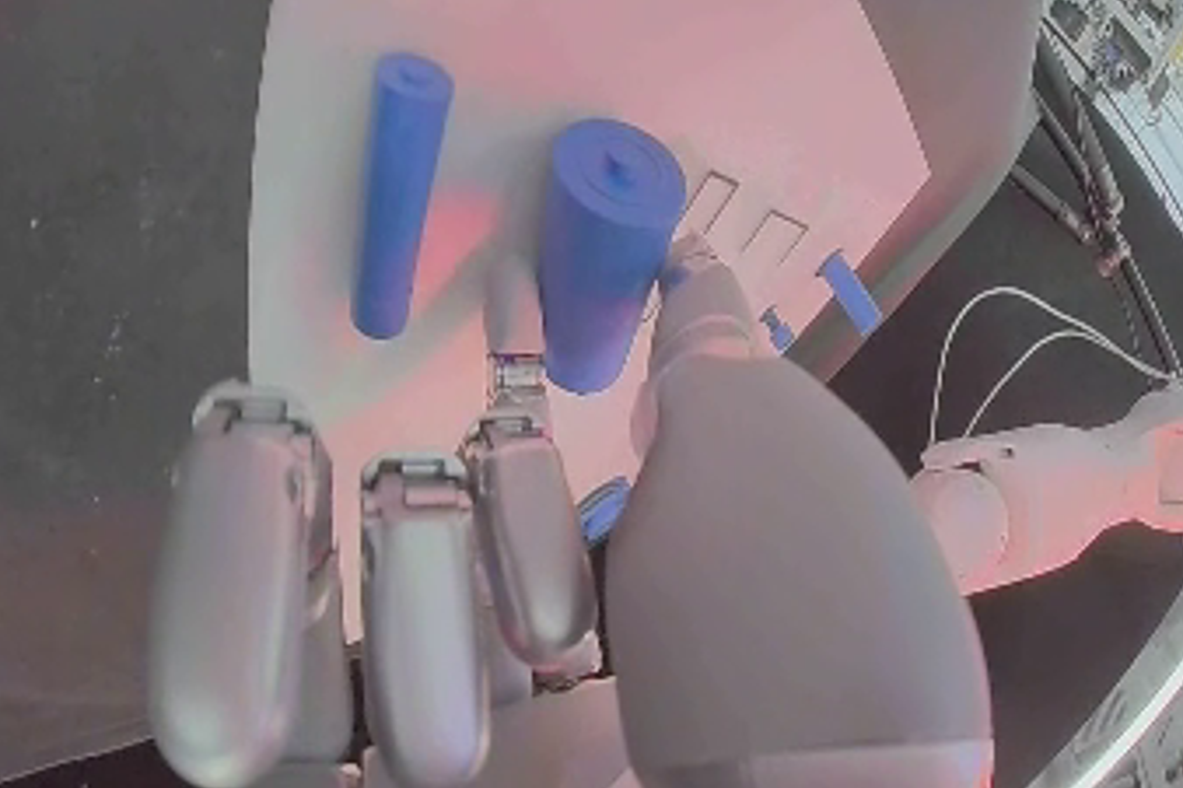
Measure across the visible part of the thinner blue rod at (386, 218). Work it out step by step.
Real size ≈ 4.9 cm
Opposite edges: (364, 333), (418, 58)
Size in pixels = sqrt((418 - 364)^2 + (333 - 58)^2) = 280 px
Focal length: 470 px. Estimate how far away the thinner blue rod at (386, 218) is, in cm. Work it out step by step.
Distance = focal length * real size / size in pixels = 470 * 4.9 / 280 = 8.2 cm
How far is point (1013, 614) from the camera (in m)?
0.731
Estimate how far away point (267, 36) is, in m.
0.057
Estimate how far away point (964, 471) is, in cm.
34.4
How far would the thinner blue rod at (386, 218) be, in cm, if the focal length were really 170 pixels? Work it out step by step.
Distance = focal length * real size / size in pixels = 170 * 4.9 / 280 = 3.0 cm
